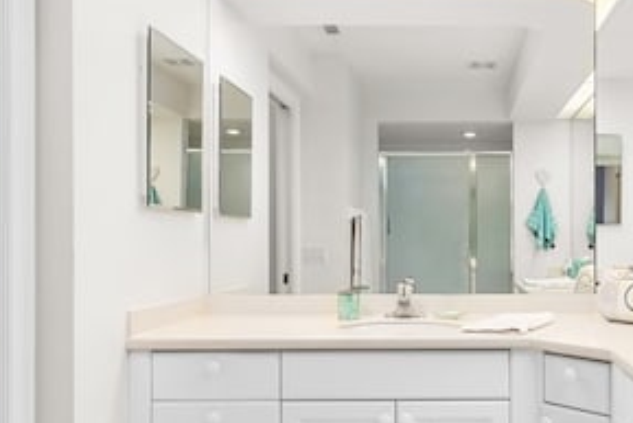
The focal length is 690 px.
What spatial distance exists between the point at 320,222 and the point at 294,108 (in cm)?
45

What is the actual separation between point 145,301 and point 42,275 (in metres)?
0.42

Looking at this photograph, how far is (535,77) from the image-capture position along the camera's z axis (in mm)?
2512

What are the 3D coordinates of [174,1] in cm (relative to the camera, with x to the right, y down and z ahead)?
(-44, -68, 239)

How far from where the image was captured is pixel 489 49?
254 centimetres

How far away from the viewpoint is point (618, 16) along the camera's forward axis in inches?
93.8

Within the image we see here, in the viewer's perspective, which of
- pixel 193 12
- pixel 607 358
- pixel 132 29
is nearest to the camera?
pixel 607 358

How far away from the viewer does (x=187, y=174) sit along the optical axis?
2407mm

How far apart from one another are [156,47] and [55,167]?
573 mm

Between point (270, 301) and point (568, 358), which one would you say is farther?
point (270, 301)

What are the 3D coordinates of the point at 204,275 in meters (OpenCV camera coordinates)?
(-0.38, 0.23, 2.62)

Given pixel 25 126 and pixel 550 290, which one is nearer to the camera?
pixel 25 126

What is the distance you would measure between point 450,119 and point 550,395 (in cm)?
118

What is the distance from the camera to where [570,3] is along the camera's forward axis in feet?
8.05

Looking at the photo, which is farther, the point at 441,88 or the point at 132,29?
the point at 441,88

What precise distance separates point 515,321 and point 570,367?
39cm

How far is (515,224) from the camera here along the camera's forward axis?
2.54m

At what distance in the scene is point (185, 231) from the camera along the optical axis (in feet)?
8.06

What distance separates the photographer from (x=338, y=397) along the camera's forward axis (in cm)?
198

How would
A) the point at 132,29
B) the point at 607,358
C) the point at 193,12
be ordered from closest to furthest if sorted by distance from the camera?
the point at 607,358, the point at 132,29, the point at 193,12

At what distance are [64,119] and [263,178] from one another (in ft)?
3.21

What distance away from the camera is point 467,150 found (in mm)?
2585

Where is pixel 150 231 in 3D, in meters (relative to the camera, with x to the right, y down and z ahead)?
(-0.48, 0.06, 2.22)
